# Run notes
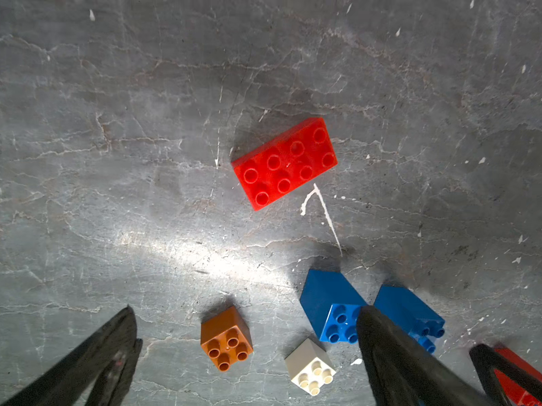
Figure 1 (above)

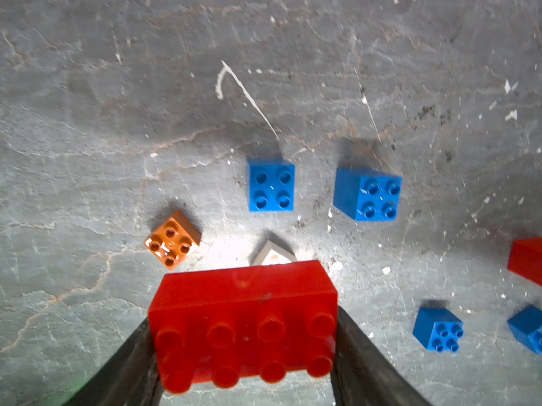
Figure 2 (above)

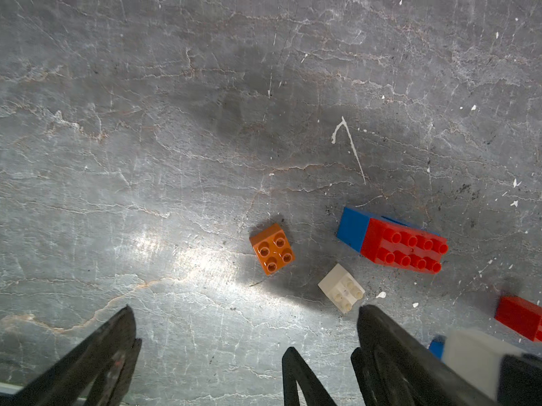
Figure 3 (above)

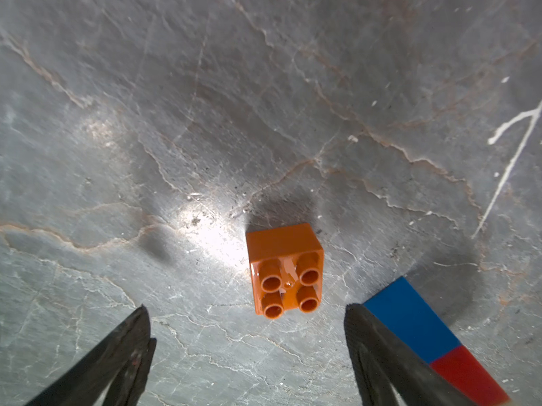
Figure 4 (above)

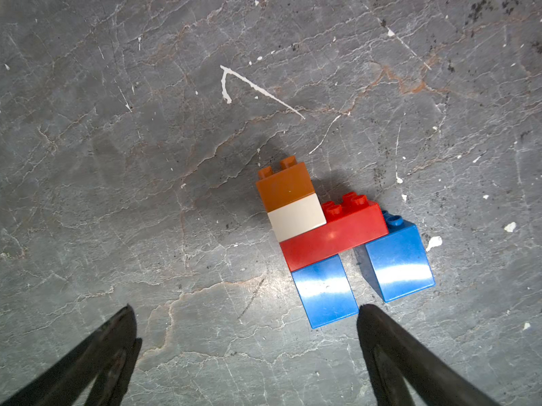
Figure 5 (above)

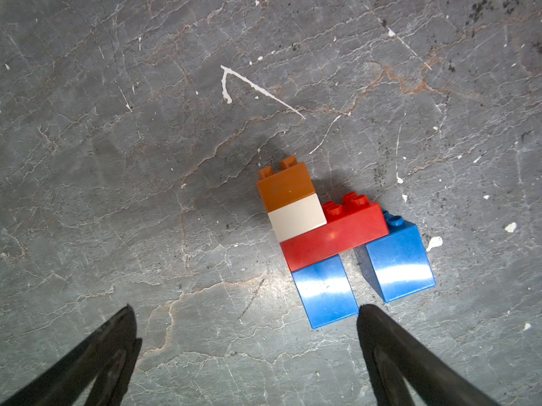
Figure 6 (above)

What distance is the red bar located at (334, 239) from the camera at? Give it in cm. About 14.3 centimeters
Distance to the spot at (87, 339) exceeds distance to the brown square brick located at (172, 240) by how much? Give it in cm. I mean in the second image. About 3.1 centimeters
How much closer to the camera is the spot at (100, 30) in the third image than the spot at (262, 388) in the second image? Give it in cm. 9.5 centimeters
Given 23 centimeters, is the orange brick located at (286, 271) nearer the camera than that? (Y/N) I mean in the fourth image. Y
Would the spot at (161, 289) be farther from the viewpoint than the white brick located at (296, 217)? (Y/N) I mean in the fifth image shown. Y
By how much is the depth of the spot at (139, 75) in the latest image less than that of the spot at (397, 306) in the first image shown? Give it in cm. 5.7 centimeters
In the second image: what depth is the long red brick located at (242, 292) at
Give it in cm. About 7.8 centimeters
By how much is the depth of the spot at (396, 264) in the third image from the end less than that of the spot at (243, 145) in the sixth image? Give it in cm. 2.3 centimeters
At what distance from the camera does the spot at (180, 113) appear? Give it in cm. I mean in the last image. About 16.0 centimeters
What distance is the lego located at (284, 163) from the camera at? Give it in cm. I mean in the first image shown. About 14.6 centimeters
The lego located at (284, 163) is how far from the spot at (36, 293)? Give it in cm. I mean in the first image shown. About 19.0 centimeters
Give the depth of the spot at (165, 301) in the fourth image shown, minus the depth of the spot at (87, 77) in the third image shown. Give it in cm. -4.1 centimeters
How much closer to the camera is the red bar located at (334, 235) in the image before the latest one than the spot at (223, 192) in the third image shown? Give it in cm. 6.4 centimeters
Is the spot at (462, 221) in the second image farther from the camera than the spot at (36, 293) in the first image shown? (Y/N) Y
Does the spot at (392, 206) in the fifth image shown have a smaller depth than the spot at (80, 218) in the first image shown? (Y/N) N
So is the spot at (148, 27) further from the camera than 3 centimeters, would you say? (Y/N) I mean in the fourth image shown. Y
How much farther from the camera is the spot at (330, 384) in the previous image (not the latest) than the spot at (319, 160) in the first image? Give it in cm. 4.0 centimeters
